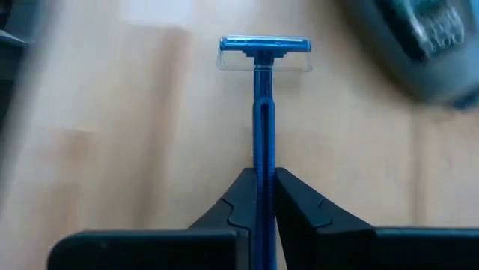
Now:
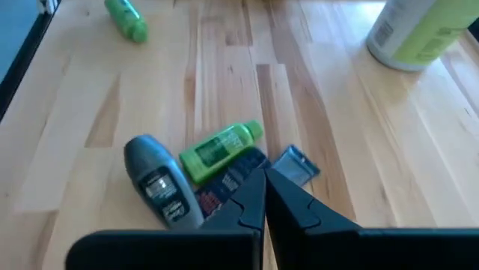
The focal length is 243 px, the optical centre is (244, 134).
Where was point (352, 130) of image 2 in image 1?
out of view
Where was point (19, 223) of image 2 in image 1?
[124, 45]
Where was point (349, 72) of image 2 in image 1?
out of view
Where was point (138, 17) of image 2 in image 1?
out of view
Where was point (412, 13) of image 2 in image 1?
out of view
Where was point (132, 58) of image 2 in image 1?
out of view
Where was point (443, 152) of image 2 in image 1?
out of view
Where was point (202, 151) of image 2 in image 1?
out of view
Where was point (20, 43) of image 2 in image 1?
out of view
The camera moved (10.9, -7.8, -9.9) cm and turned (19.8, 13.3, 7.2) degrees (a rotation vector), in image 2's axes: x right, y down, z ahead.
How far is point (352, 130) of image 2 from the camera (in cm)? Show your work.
Match in image 1: out of view, so can't triangulate
Depth ≈ 31.3 cm
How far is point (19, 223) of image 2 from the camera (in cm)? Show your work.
Match in image 1: (124, 45)
Lens distortion: small
Corrected for the turn = (124, 45) rotated by (-19.8, -13.3, -7.2) degrees = (47, 147)
Parallax in y = 147 − 223 = -76 px
Pixels from centre = 147 − 134 = 13 px
Depth = (focal length × move down − pixels from centre × move ahead) ÷ parallax = (243 × (-7.8) − 13 × (-9.9)) ÷ (-76) = (-1895.4 − (-128.7)) ÷ (-76) = -1766.7 ÷ (-76) = 23.2 cm
